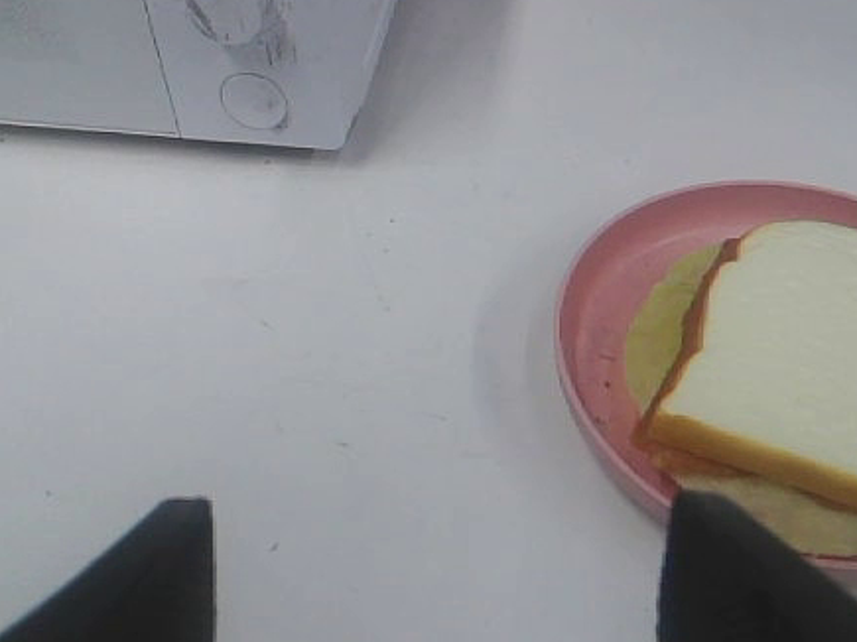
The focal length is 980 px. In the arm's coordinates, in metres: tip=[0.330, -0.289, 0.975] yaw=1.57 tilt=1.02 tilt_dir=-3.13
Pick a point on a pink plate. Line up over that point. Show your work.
Pink plate: at (595, 369)
Where the gripper would land: below the picture
Offset right in the picture: about 0.077 m
Offset up in the picture: about 0.204 m
Picture right, in the arm's axes = (cos(yaw), sin(yaw)) = (cos(1.57), sin(1.57)) = (0.001, 1.000)
Picture up, in the arm's axes = (-sin(yaw), cos(yaw)) = (-1.000, 0.001)
Move = offset right * picture right + offset up * picture up = 0.077 * (0.001, 1.000) + 0.204 * (-1.000, 0.001) = (-0.204, 0.077) m
Target = tip + move = (0.330, -0.289) + (-0.204, 0.077) = (0.126, -0.212) m
Length of the move = sqrt((-0.204)^2 + 0.077^2) = 0.218 m
Lined up before the move (within 0.02 m)? 0.218 >= 0.02, so no
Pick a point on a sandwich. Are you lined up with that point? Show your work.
Sandwich: at (820, 369)
Where the gripper would land: below the picture
Offset right in the picture: about 0.155 m
Offset up in the picture: about 0.168 m
Picture right, in the arm's axes = (cos(yaw), sin(yaw)) = (cos(1.57), sin(1.57)) = (0.001, 1.000)
Picture up, in the arm's axes = (-sin(yaw), cos(yaw)) = (-1.000, 0.001)
Move = offset right * picture right + offset up * picture up = 0.155 * (0.001, 1.000) + 0.168 * (-1.000, 0.001) = (-0.168, 0.155) m
Target = tip + move = (0.330, -0.289) + (-0.168, 0.155) = (0.162, -0.134) m
Length of the move = sqrt((-0.168)^2 + 0.155^2) = 0.229 m
Lined up (within 0.02 m)? 0.229 >= 0.02, so no
